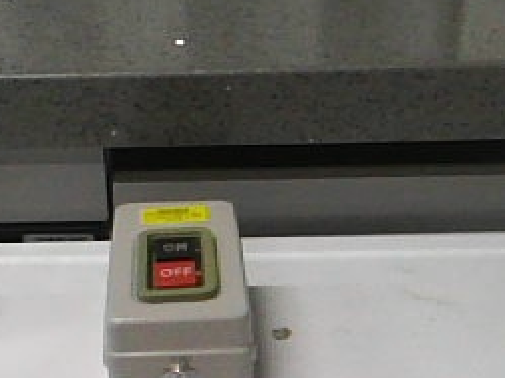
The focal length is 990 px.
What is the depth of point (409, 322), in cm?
45.3
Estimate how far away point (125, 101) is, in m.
0.491
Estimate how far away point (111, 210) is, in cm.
54.9
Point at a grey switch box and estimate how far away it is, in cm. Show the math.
Position in the image: (180, 322)
Endpoints: (106, 311), (251, 307)
Apparent size = √((251 − 106)² + (311 − 307)²) = 145 px
Physical size ≈ 5.6 cm
Distance = focal length × physical size / apparent size = 990 × 5.6 / 145 = 38.2 cm
